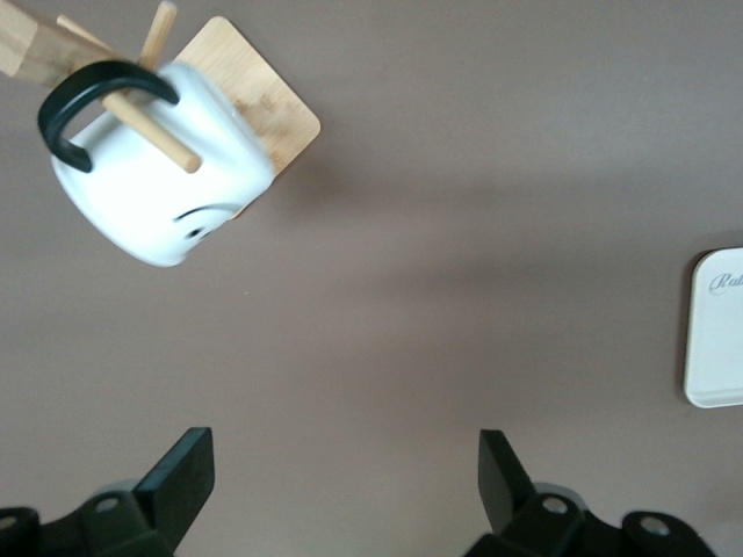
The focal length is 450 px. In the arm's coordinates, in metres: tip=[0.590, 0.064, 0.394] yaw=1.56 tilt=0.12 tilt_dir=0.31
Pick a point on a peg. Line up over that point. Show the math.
Peg: at (151, 128)
Where the gripper would land: (354, 268)
Gap right in the image ~ -0.086 m
Gap up in the image ~ 0.124 m
Image right, in the arm's axes = (cos(yaw), sin(yaw)) = (cos(1.56), sin(1.56)) = (0.011, 1.000)
Image up, in the arm's axes = (-sin(yaw), cos(yaw)) = (-1.000, 0.011)
Move = gap right * image right + gap up * image up = -0.086 * (0.011, 1.000) + 0.124 * (-1.000, 0.011) = (-0.125, -0.085) m
New position = tip + move = (0.590, 0.064) + (-0.125, -0.085) = (0.465, -0.021) m
Distance to move = sqrt((-0.125)**2 + (-0.085)**2) = 0.151 m
Lined up before moving (within 0.02 m)? 0.151 >= 0.02, so no
